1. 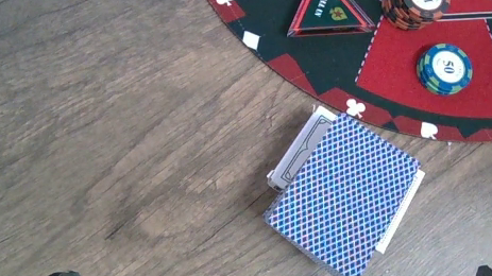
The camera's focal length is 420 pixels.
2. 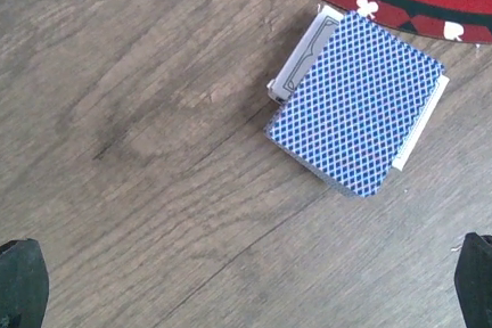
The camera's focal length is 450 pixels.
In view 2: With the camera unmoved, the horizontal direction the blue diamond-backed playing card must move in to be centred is left.
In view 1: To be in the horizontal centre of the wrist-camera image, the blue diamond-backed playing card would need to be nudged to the left.
